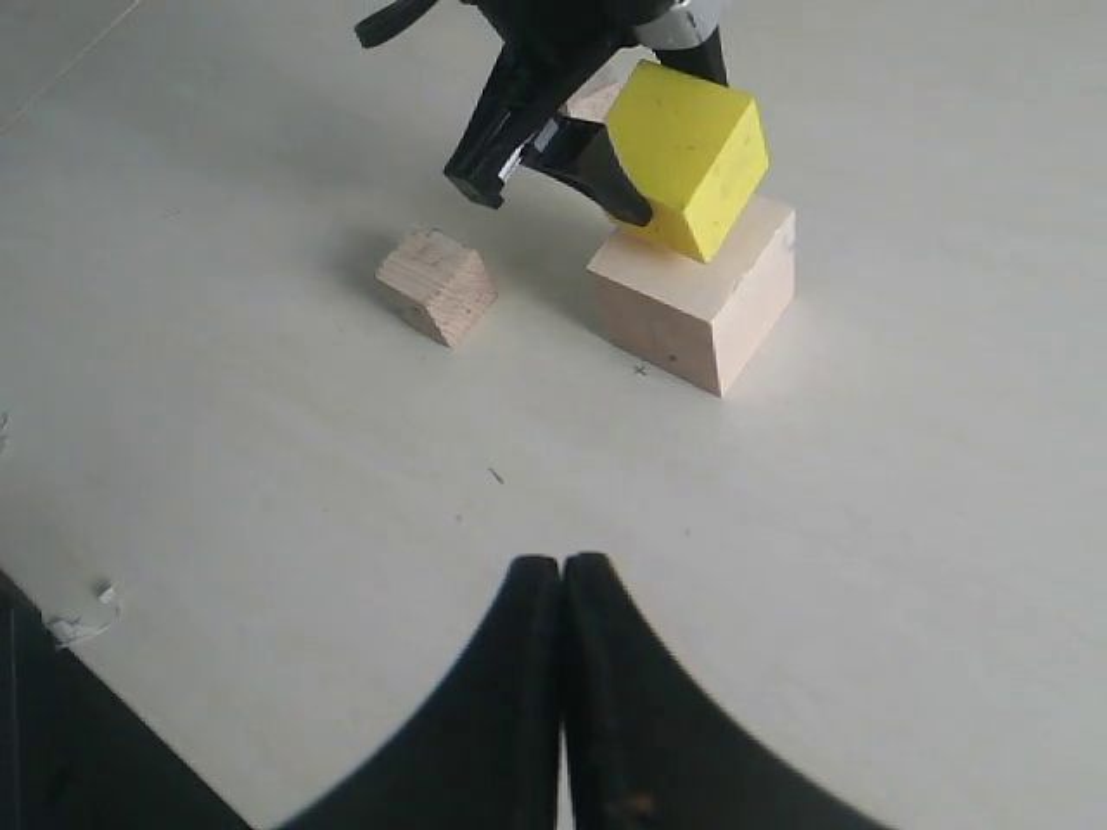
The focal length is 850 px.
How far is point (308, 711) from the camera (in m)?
0.455
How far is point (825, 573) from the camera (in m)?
0.429
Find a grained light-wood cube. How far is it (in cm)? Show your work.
Location: (436, 284)
Opposite edges: (396, 249), (478, 318)
Span in pixels = √((478 − 396)² + (318 − 249)²) = 107 px
Physical span ≈ 6.7 cm
Depth = focal length × physical span / span in pixels = 850 × 6.7 / 107 = 53.2 cm
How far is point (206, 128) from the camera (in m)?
0.728
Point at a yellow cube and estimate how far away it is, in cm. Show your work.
Location: (685, 134)
Opposite edges: (648, 238), (712, 83)
Span in pixels = √((712 − 648)² + (238 − 83)²) = 168 px
Physical span ≈ 7.6 cm
Depth = focal length × physical span / span in pixels = 850 × 7.6 / 168 = 38.5 cm
